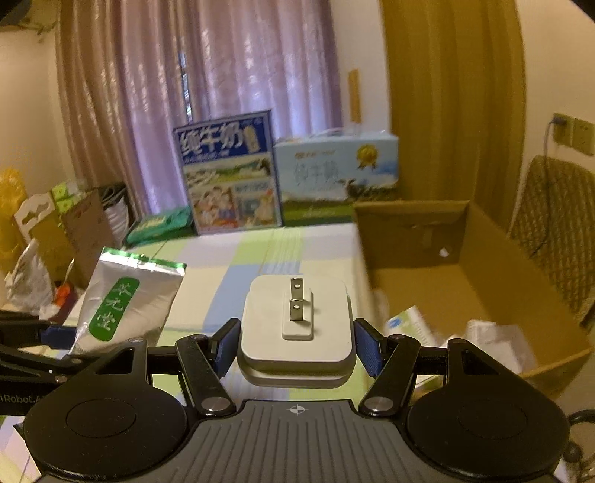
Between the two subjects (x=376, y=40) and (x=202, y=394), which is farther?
(x=376, y=40)

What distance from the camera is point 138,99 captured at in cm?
125.6

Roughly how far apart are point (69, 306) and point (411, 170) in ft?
4.38

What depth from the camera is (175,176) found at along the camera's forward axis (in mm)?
1532

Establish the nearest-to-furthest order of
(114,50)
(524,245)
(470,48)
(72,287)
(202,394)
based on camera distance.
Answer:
(202,394), (470,48), (524,245), (72,287), (114,50)

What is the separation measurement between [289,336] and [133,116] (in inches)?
69.33

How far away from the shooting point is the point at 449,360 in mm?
73

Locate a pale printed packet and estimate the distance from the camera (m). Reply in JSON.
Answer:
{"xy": [409, 323], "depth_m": 0.293}

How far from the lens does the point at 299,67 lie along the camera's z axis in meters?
1.22

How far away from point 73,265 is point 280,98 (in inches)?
52.25

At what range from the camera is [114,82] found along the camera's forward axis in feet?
3.81

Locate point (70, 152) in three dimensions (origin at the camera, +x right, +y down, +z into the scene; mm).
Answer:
(-1586, -740, 1375)

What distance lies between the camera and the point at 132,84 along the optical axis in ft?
3.93

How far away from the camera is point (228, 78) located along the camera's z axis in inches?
49.90

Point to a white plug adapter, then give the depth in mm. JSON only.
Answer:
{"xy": [295, 327], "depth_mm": 120}

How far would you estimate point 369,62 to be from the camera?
2.298ft

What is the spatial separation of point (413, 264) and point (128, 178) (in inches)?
65.86

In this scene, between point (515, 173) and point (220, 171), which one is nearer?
point (220, 171)

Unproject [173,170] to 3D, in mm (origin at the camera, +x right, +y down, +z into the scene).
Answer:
(-735, -525, 1513)

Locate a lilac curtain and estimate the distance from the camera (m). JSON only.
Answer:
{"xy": [242, 74], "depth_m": 1.259}
